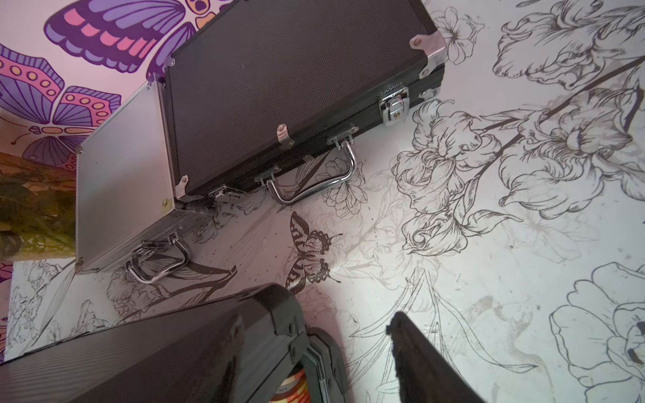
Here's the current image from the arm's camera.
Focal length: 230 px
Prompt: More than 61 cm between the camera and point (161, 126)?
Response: No

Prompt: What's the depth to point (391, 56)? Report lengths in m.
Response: About 0.186 m

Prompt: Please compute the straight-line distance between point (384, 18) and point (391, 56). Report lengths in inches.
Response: About 1.4 in

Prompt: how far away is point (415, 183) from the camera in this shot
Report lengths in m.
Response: About 0.220 m

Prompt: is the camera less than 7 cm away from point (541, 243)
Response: No

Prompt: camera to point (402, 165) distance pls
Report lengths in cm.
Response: About 22.8 cm

